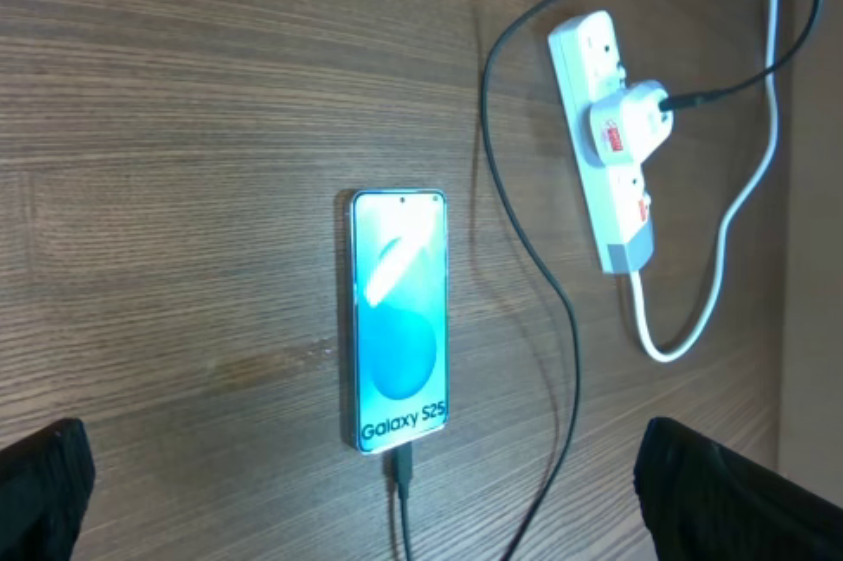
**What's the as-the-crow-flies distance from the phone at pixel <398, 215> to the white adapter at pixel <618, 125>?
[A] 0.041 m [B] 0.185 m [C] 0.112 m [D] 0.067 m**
[B] 0.185 m

